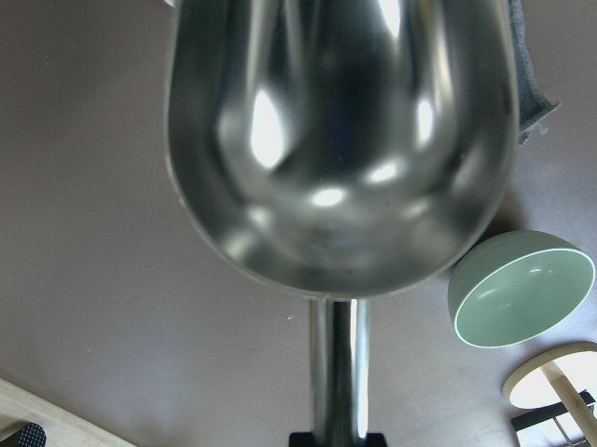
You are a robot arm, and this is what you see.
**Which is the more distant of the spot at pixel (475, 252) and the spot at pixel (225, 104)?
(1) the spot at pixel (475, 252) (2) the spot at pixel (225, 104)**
1

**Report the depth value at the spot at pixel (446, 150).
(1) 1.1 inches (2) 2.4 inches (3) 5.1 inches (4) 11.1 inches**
3

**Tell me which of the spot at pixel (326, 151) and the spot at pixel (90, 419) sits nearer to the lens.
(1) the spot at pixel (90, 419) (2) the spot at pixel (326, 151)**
2

